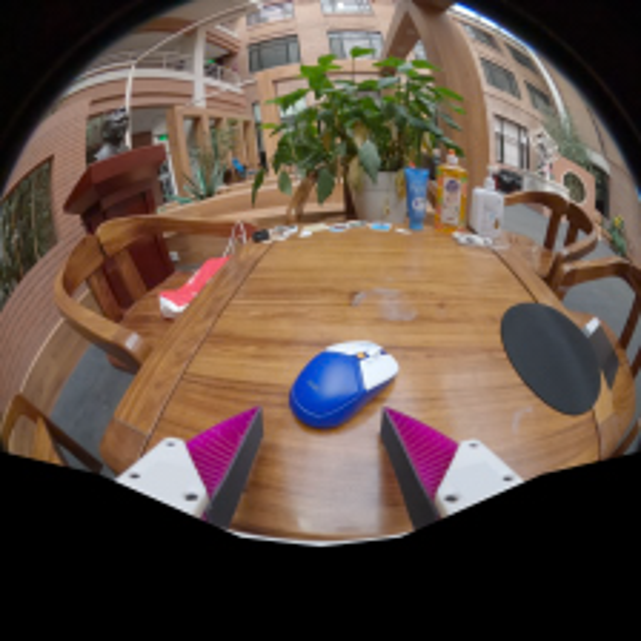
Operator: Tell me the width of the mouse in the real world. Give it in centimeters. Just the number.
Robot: 6.0
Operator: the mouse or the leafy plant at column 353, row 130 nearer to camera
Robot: mouse
